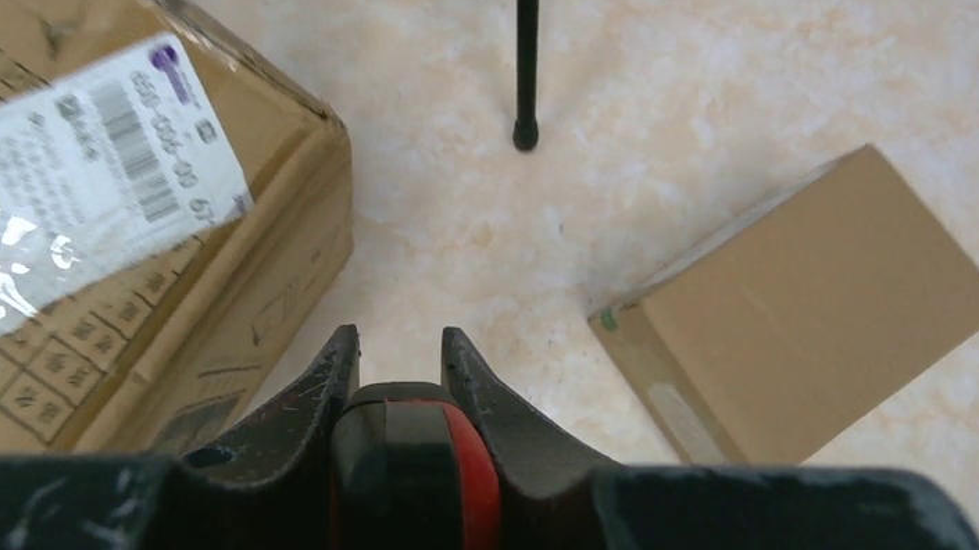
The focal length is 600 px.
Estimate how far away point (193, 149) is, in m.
0.19
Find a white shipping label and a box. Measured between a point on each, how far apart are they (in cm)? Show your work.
White shipping label: at (17, 202), depth ≈ 18.6 cm
Box: at (765, 339), depth ≈ 32.5 cm
Offset across the image ≈ 32.1 cm
Depth offset = 32.5 - 18.6 = 13.9 cm
Total distance = √(offset across the image² + depth offset²) = √(32.1² + 13.9²) = 35.0 cm
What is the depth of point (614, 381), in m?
0.41
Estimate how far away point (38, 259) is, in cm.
18.3
